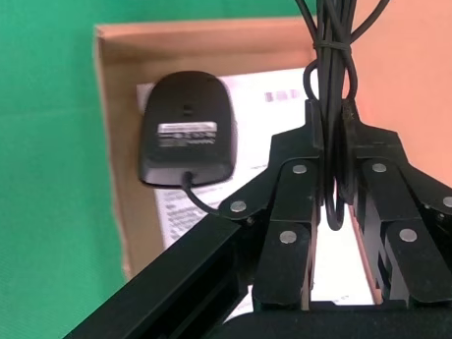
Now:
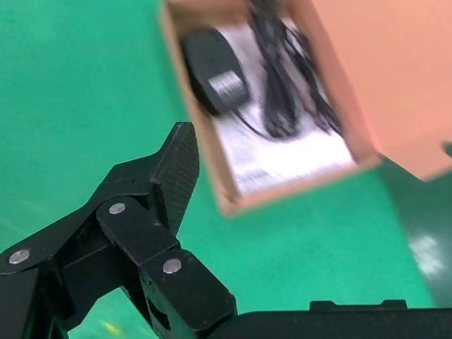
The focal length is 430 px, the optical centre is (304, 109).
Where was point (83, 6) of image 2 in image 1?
out of view
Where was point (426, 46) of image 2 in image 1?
out of view
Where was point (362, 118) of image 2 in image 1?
hidden
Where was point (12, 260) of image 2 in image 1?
on the gripper
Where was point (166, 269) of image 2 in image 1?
on the gripper
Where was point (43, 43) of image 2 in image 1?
out of view
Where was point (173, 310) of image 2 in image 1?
on the gripper
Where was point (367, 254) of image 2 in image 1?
out of view
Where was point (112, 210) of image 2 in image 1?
on the gripper
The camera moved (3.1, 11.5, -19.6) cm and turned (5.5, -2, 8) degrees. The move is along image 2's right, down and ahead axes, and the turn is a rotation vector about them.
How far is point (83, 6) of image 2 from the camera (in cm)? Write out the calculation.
In image 1: out of view, so can't triangulate
Depth ≈ 46.4 cm
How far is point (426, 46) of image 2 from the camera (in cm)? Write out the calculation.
In image 1: out of view, so can't triangulate
Depth ≈ 55.9 cm
